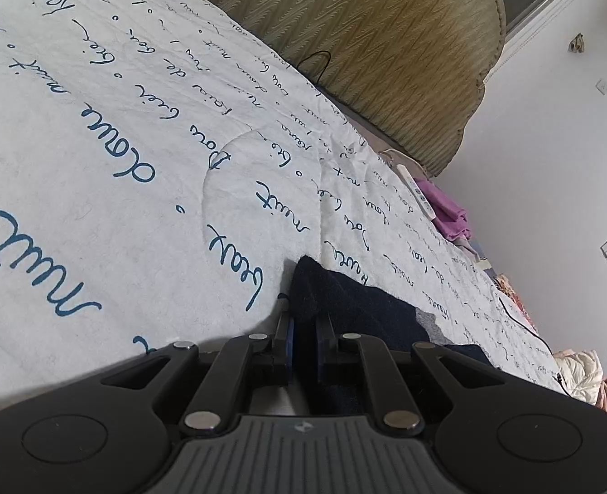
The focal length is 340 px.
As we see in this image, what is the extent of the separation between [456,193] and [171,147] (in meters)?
2.14

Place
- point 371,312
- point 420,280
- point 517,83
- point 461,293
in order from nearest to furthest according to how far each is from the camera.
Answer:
1. point 371,312
2. point 420,280
3. point 461,293
4. point 517,83

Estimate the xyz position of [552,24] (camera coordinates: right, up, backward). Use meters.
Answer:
(1.375, 1.204, -1.157)

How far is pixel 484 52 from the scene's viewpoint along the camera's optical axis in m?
1.11

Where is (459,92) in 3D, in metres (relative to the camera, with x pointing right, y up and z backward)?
(0.709, 0.697, -1.302)

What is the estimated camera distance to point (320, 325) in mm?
126

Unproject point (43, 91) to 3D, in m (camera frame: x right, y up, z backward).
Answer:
(-0.110, 0.065, -0.100)

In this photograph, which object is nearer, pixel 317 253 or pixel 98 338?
pixel 98 338

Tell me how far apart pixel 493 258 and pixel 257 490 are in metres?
2.15

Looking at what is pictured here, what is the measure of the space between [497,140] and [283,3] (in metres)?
1.77

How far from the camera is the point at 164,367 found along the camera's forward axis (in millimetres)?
78

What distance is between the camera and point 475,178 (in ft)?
6.32

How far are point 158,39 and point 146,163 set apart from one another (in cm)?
17.0

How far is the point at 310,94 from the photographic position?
0.44m

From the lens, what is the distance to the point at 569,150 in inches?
61.52

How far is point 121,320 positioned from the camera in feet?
0.28

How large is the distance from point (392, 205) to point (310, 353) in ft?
1.06

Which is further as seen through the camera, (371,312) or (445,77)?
(445,77)

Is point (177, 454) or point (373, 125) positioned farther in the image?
point (373, 125)

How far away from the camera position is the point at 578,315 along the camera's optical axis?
153.5 cm

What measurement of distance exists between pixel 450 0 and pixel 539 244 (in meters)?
1.53

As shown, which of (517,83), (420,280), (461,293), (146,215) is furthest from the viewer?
(517,83)

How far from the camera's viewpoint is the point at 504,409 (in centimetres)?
5.6
